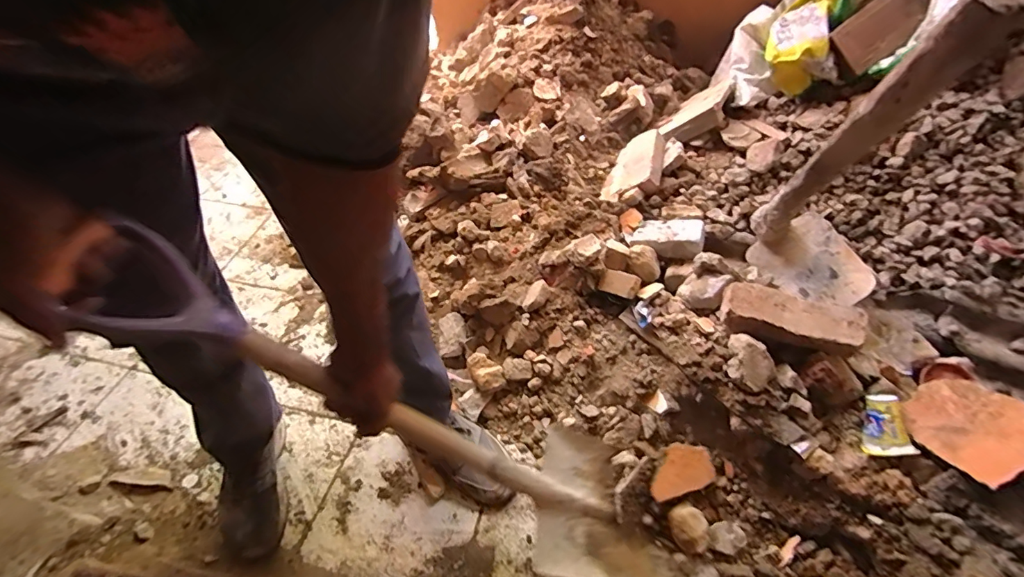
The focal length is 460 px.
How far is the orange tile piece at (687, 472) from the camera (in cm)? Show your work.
Opposite edges: (653, 475), (716, 475)
True size ~ 10.6 cm
Size in the image = 716 - 653 = 63 px
Distance from the camera = focal length * true size / size in the image = 460 * 10.6 / 63 = 77.4 cm
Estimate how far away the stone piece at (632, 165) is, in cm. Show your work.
Opposite edges: (653, 129), (615, 202)
True size ~ 19.5 cm
Size in the image = sqrt((653 - 615)**2 + (202 - 129)**2) = 82 px
Distance from the camera = focal length * true size / size in the image = 460 * 19.5 / 82 = 109.4 cm
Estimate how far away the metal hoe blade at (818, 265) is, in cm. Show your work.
Opposite edges: (791, 221), (861, 301)
True size ~ 20.3 cm
Size in the image = sqrt((861 - 791)**2 + (301 - 221)**2) = 106 px
Distance from the camera = focal length * true size / size in the image = 460 * 20.3 / 106 = 88.1 cm
